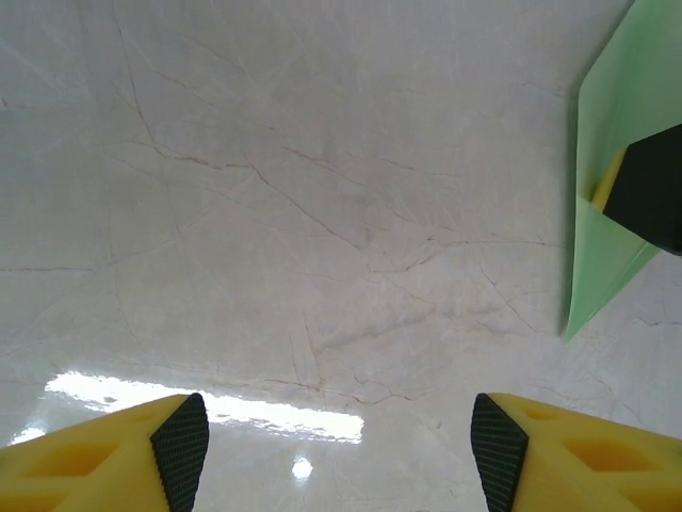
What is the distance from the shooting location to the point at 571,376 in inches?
10.18

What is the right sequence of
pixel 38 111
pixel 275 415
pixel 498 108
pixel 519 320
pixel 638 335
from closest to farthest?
pixel 38 111 → pixel 275 415 → pixel 498 108 → pixel 519 320 → pixel 638 335

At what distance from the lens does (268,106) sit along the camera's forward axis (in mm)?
168

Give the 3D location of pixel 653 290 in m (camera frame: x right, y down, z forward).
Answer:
(0.215, 0.022, 0.279)

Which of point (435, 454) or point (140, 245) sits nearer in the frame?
point (140, 245)

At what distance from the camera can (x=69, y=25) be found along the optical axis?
13.9 centimetres

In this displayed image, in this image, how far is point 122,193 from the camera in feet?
0.498

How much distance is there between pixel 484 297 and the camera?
22.3cm

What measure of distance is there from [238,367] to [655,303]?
28.0 cm

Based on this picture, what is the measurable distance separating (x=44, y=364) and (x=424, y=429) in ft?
0.576

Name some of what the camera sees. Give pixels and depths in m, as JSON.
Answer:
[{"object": "paper plane", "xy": [607, 139], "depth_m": 0.243}]

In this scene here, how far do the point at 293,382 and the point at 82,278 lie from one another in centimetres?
9.5

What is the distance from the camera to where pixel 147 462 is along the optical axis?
67mm

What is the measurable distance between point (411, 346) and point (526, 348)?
0.260 ft

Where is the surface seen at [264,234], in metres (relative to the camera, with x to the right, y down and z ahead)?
(-0.029, -0.010, 0.174)

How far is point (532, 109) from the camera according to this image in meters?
0.219

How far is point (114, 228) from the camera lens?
0.152m

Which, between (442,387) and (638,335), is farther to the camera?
(638,335)
